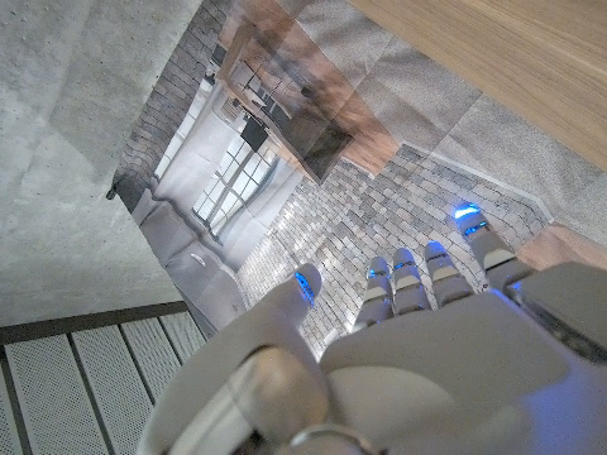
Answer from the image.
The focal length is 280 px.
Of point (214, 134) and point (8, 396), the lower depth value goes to point (214, 134).
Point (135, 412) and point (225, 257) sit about 95.2 centimeters from each other.
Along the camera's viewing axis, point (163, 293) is 172.7 centimeters out.
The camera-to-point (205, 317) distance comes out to 81.9 centimeters.
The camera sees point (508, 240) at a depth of 44.8 centimeters.
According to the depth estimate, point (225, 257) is 78.4 centimeters from the camera.
